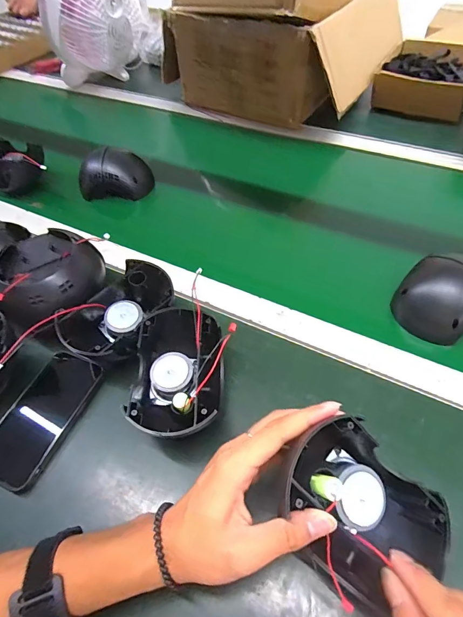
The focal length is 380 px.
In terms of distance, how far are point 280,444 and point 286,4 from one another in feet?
2.246

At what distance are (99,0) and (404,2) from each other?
1.592 metres

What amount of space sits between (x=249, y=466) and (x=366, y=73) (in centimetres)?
80.9

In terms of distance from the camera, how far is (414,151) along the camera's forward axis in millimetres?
686

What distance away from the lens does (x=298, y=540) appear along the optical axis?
0.242 meters

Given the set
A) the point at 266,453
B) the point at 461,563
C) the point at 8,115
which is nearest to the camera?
the point at 266,453

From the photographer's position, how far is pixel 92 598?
0.269 meters

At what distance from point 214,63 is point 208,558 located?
0.852 m

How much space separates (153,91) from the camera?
1099 millimetres

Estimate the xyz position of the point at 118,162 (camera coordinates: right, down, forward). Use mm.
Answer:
(-192, -250, 645)

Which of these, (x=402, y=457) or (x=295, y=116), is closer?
(x=402, y=457)

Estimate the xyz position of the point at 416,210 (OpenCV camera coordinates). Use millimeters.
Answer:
(412, -218, 841)

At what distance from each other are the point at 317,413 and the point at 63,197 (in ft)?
2.269

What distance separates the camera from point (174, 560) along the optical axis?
10.36 inches

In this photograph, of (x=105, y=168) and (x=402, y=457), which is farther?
(x=105, y=168)

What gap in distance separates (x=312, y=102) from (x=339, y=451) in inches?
27.32

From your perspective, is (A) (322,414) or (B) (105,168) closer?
(A) (322,414)

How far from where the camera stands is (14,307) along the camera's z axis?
1.357 ft

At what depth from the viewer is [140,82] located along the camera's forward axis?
107.2 centimetres

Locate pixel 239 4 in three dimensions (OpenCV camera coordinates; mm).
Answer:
(14, -537, 668)

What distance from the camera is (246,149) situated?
36.75 inches

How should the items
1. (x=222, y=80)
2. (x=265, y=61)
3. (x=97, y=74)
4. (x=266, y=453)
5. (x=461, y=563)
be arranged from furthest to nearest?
(x=97, y=74), (x=222, y=80), (x=265, y=61), (x=461, y=563), (x=266, y=453)

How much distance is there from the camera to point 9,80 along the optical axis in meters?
1.115
